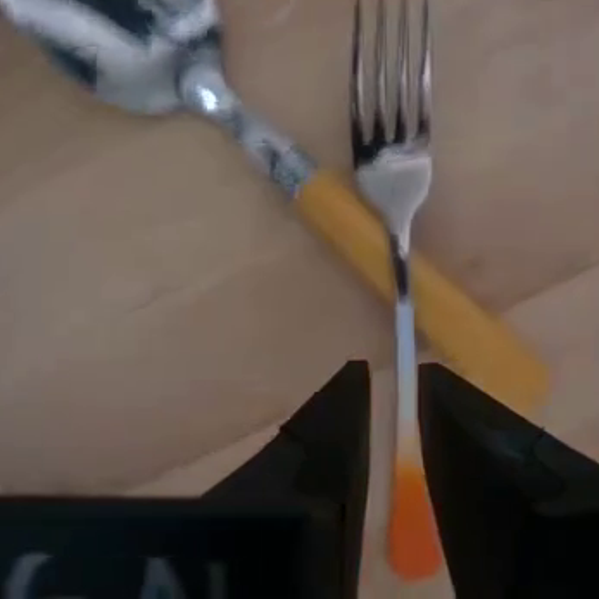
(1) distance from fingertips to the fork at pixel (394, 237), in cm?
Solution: 6.2
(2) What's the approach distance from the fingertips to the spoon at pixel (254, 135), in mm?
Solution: 63
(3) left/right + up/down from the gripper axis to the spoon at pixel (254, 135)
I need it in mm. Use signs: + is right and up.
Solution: [-36, 44]
